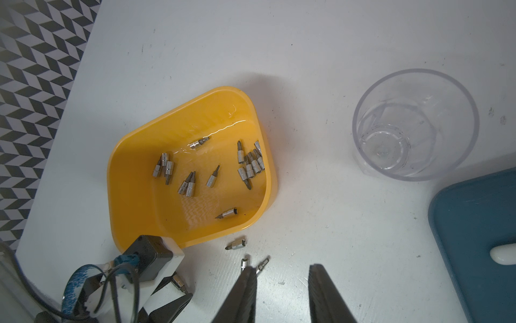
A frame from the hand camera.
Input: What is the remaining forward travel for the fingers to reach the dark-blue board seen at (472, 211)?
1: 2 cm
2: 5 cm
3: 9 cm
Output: 3: 9 cm
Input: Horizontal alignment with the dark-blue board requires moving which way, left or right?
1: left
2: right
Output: 2: right
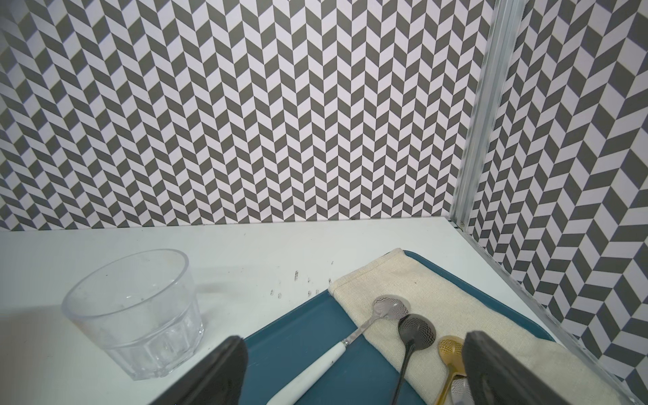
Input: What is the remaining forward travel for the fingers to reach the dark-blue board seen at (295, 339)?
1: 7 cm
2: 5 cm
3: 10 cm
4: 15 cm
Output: 3: 10 cm
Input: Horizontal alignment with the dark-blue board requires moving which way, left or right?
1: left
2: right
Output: 1: left
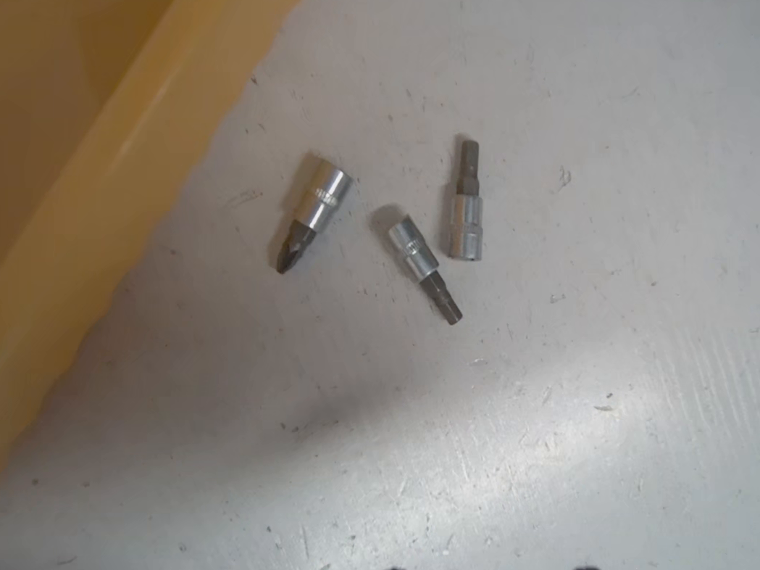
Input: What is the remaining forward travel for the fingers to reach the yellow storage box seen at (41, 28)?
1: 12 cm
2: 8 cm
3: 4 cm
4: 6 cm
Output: 2: 8 cm
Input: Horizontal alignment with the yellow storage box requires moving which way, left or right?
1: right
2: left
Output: 2: left
